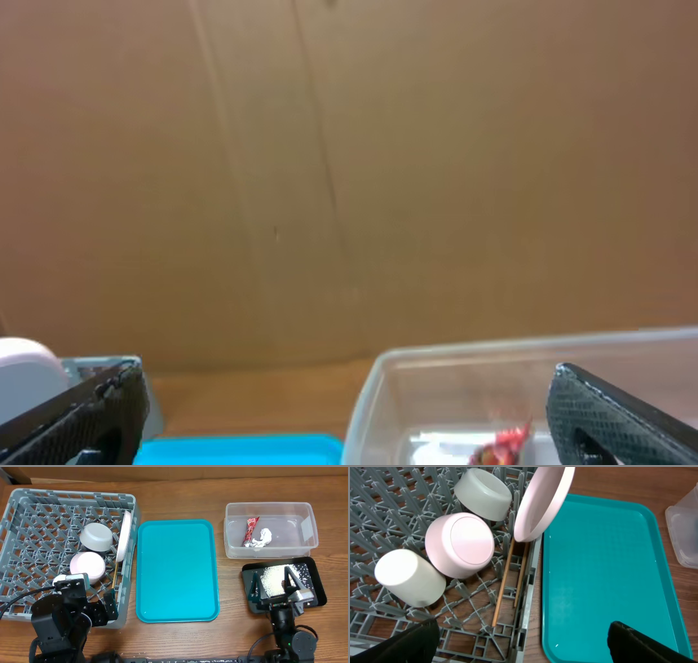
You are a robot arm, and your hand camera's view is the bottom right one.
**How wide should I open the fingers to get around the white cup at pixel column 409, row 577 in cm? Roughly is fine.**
6 cm

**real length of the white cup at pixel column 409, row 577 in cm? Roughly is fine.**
10 cm

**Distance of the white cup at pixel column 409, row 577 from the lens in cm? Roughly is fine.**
24 cm

